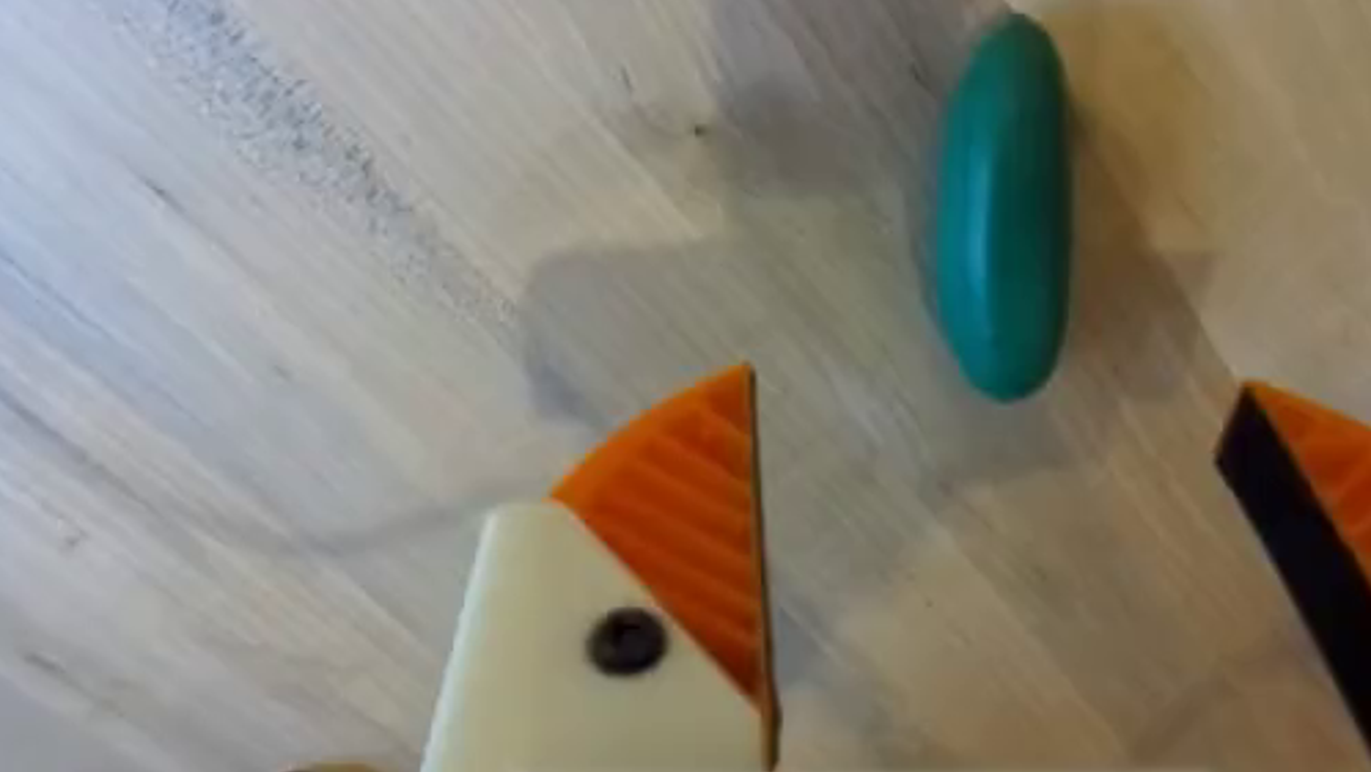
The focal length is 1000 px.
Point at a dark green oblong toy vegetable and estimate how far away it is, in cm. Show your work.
Location: (1006, 207)
Edge pixels: (1001, 15), (1001, 399)
Apparent size = 399 - 15 = 384 px
Physical size: about 9.0 cm
Distance = focal length * physical size / apparent size = 1000 * 9.0 / 384 = 23.4 cm
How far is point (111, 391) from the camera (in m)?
0.252
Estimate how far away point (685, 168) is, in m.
0.250
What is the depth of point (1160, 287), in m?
0.274
